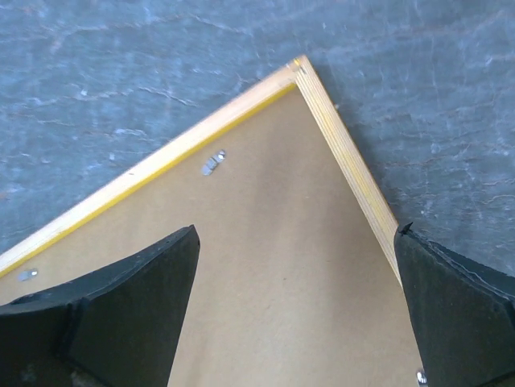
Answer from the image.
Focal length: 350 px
**Sideways distance, fingertips to the small metal clip @ x=216, y=159?**
left by 6.4 centimeters

**How far is the brown backing board @ x=297, y=322 from my fingertips?**
~11.5 centimeters

**Along the line the hand is pointing, how far ahead of the fingertips does the small metal clip @ x=216, y=159 lie?**
~11.6 centimeters

